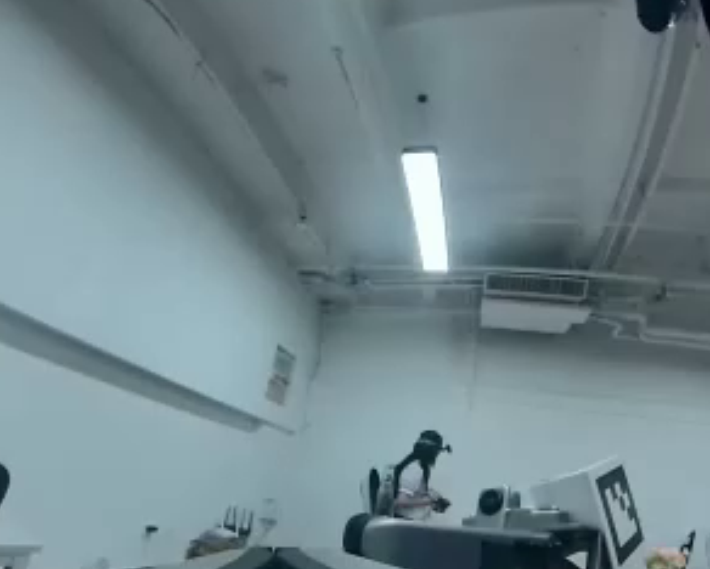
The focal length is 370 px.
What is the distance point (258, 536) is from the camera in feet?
9.310

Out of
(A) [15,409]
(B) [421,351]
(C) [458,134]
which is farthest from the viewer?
(B) [421,351]

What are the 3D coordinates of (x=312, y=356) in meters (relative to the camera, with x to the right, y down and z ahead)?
(-0.438, 0.754, 3.836)

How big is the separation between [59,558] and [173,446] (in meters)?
0.998

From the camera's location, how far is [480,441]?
10.478ft

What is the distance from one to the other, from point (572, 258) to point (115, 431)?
12.375 ft

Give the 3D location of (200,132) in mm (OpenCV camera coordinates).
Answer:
(-963, -1046, 2280)

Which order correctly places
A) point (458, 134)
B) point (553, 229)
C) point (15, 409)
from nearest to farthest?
point (15, 409) < point (458, 134) < point (553, 229)

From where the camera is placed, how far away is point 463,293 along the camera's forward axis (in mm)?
3714

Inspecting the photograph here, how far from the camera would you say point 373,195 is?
2.926 meters

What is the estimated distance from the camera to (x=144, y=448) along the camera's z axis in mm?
1789

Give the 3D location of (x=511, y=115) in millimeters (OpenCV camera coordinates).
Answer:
(988, -1061, 2295)

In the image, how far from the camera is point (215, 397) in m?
2.356

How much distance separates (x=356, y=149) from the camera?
258.2 cm

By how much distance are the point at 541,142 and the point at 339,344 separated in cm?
263.2

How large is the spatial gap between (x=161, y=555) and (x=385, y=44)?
3536 millimetres

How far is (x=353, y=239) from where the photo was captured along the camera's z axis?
3.378 metres

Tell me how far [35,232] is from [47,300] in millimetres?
312

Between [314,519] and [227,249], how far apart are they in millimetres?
2630

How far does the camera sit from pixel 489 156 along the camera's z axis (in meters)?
2.575

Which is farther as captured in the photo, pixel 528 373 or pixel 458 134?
pixel 528 373

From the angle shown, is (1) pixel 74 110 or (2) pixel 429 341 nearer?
(1) pixel 74 110

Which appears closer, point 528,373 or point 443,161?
point 443,161
